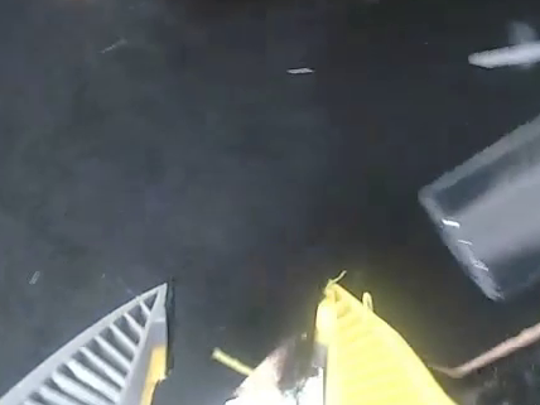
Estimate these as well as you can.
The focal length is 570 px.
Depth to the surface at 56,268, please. Around 8.0 inches.
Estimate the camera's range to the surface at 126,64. Around 7.1 inches.
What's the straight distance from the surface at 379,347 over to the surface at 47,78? Around 5.2 inches.
